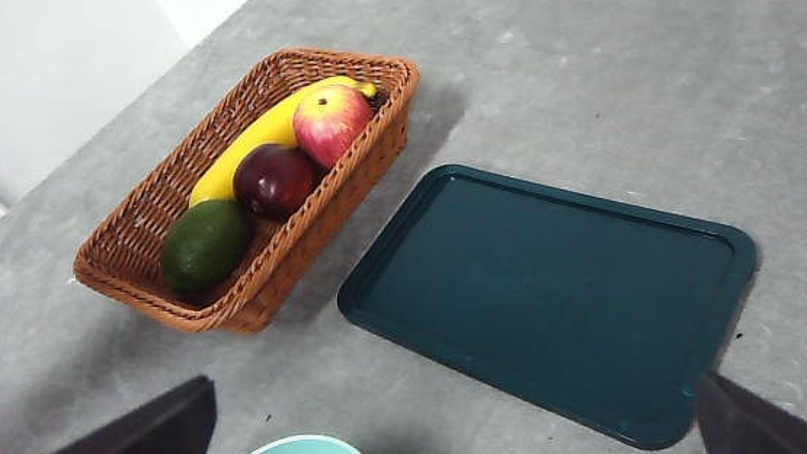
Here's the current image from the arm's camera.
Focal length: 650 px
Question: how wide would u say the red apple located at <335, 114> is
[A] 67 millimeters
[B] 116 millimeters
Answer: [A] 67 millimeters

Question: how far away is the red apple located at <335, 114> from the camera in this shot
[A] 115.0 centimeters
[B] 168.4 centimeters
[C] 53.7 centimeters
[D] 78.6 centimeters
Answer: [C] 53.7 centimeters

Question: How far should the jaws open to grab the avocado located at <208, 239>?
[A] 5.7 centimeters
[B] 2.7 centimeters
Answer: [A] 5.7 centimeters

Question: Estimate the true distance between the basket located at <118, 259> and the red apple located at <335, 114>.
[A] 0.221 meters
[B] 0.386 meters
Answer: [A] 0.221 meters

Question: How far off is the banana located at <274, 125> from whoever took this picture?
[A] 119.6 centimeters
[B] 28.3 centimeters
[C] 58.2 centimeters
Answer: [C] 58.2 centimeters

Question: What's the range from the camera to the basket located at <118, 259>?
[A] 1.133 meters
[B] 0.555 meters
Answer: [B] 0.555 meters

